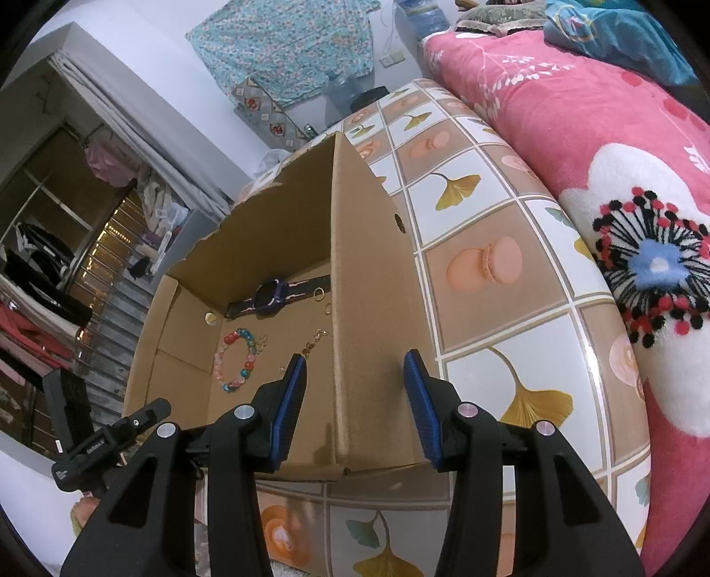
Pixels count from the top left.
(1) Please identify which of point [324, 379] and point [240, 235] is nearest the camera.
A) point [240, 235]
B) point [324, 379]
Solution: B)
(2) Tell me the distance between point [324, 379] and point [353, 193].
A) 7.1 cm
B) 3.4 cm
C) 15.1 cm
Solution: C)
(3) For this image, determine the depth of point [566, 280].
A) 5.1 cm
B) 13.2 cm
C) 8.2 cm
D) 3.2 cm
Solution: B)
